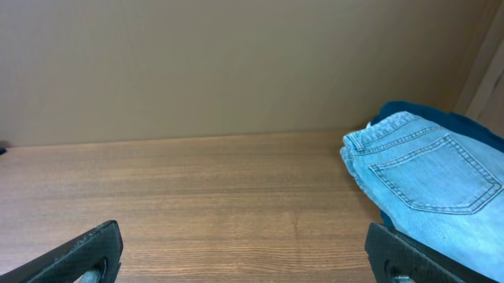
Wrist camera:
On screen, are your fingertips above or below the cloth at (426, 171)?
Below.
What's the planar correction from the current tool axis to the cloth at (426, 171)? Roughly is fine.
27 centimetres right, 13 centimetres down.
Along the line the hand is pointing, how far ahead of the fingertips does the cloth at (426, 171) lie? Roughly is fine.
About 26 centimetres.
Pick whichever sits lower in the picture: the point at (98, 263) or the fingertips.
The point at (98, 263).
